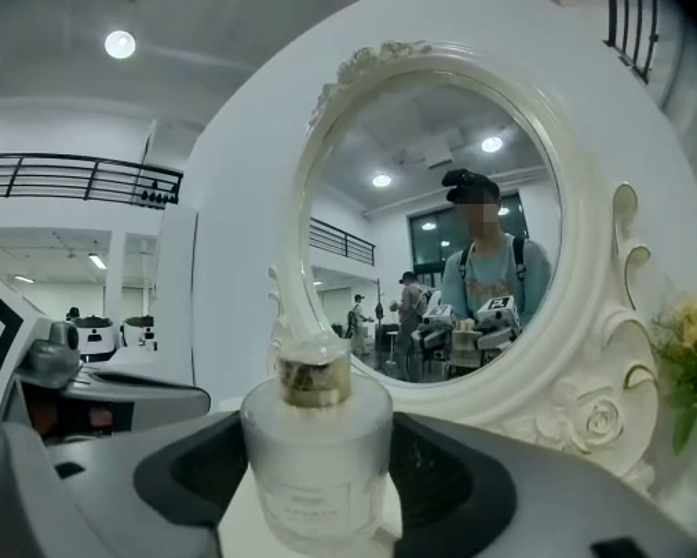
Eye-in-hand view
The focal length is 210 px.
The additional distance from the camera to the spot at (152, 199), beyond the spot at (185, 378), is 173cm.
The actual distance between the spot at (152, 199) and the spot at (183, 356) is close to 369cm.
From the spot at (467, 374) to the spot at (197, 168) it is 255cm.
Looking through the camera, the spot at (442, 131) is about 30cm away.
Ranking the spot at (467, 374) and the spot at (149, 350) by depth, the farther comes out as the spot at (149, 350).
